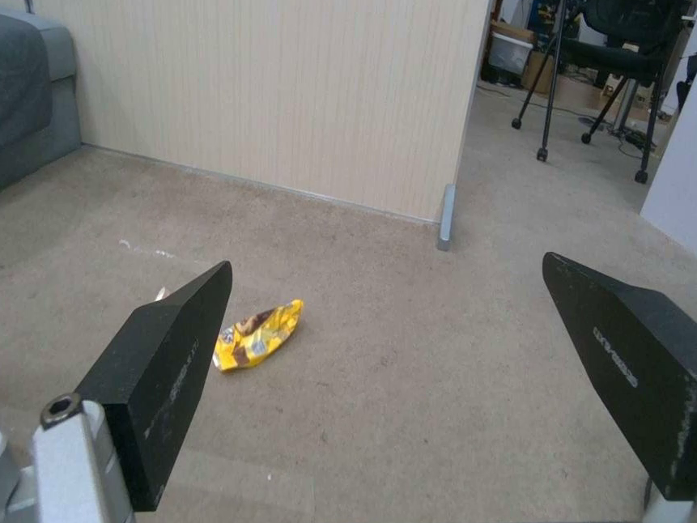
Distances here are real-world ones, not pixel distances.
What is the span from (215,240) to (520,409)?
0.813 meters

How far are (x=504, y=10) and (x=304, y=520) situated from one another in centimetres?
432.4

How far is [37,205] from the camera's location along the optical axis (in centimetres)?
107.6

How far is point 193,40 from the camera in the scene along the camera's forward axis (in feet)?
3.996

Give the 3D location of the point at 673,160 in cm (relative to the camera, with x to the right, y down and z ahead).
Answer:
(129.5, -30.1, 152.1)

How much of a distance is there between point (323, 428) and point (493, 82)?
11.702 feet

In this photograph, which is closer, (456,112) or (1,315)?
(1,315)

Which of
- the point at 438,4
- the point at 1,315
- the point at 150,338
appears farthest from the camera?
the point at 438,4

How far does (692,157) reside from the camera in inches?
57.03

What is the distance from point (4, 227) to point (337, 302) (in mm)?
843

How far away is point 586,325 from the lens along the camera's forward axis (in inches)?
4.40

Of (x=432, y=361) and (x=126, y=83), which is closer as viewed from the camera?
(x=432, y=361)

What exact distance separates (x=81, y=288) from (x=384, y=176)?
0.867 metres

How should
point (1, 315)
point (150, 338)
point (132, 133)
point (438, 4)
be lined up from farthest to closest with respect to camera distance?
point (132, 133)
point (438, 4)
point (1, 315)
point (150, 338)

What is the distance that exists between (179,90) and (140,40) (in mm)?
153

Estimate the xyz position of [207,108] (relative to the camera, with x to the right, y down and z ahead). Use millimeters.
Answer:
(-462, -378, 1296)

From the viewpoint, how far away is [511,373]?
0.852m

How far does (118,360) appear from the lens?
8.9 cm

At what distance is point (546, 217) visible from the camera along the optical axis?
1.512 meters

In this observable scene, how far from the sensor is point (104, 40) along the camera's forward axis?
125.9 cm

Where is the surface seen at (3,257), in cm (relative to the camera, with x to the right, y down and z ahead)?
(-78.8, -0.8, 90.2)

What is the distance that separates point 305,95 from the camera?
1.236m

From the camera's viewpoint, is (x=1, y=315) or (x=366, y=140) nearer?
(x=1, y=315)
